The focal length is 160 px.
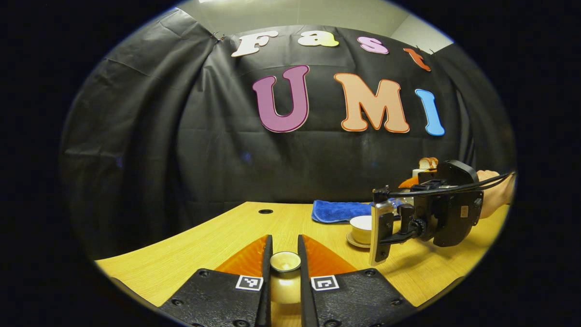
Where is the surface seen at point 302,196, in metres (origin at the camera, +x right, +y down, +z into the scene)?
(0.050, 0.160, 0.640)

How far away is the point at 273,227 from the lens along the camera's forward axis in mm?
375

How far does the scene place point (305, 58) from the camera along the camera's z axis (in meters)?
0.61

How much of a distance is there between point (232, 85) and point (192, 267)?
83.7 centimetres

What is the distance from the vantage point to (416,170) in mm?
499

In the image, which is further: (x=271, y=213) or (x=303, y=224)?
(x=271, y=213)

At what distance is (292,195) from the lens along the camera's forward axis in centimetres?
64.7

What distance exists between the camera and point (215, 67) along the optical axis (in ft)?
2.06

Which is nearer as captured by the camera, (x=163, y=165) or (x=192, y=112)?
(x=163, y=165)

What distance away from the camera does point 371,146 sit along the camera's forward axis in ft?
1.89

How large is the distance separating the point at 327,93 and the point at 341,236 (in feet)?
2.00

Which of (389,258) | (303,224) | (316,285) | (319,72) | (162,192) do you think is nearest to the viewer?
(316,285)

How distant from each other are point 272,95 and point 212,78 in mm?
373

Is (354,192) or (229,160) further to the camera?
(229,160)

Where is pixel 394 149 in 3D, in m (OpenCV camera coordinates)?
(0.446, -0.075, 0.554)

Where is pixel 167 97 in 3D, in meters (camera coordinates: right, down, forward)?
(-0.527, -0.334, 0.453)

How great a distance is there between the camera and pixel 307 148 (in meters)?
0.63

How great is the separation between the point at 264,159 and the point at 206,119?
0.34 m

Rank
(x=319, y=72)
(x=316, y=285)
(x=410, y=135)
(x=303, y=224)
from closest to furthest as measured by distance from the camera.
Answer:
1. (x=316, y=285)
2. (x=303, y=224)
3. (x=410, y=135)
4. (x=319, y=72)

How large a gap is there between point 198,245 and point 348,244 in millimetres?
306

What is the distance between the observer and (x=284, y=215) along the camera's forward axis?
0.49 meters

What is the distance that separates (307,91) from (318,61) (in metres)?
0.23

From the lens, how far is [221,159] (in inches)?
25.55
